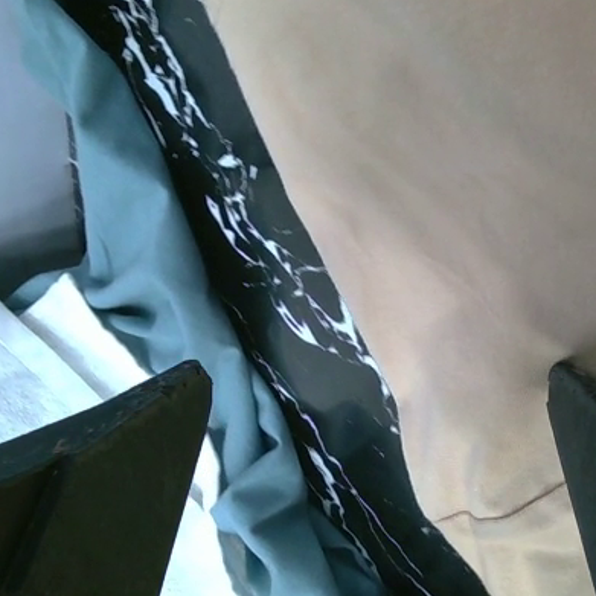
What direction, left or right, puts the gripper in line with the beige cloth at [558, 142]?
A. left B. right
B. right
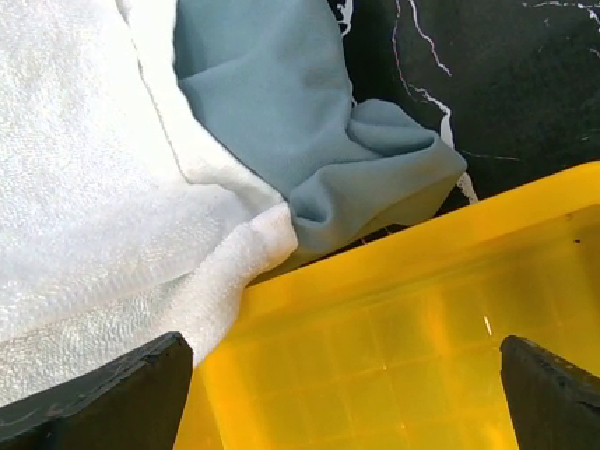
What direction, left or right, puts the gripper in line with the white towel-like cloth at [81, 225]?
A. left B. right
A. left
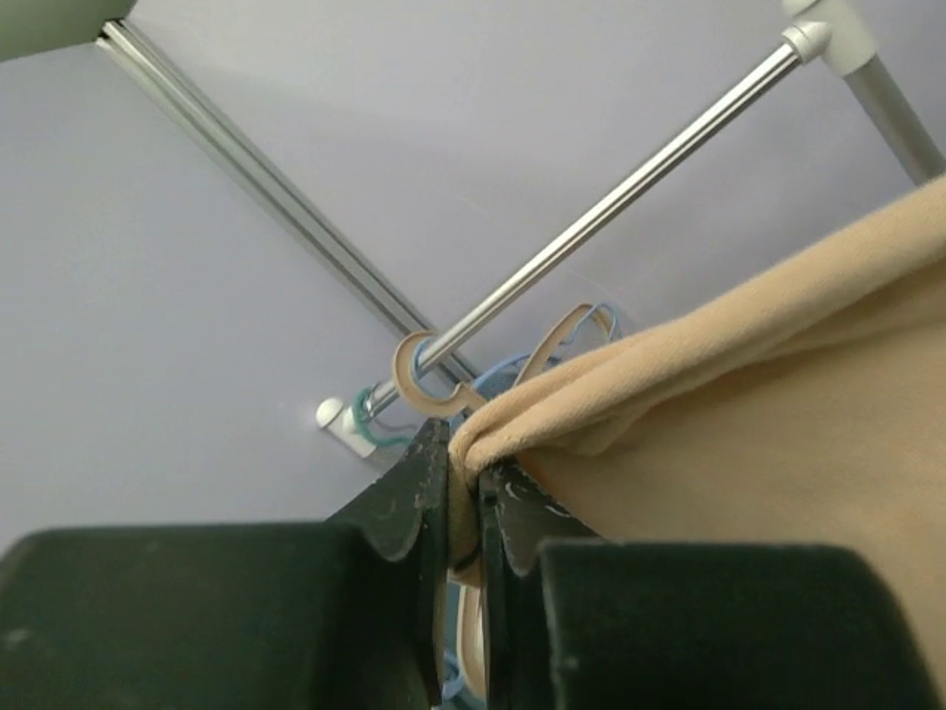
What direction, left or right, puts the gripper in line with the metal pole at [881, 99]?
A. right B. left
A. right
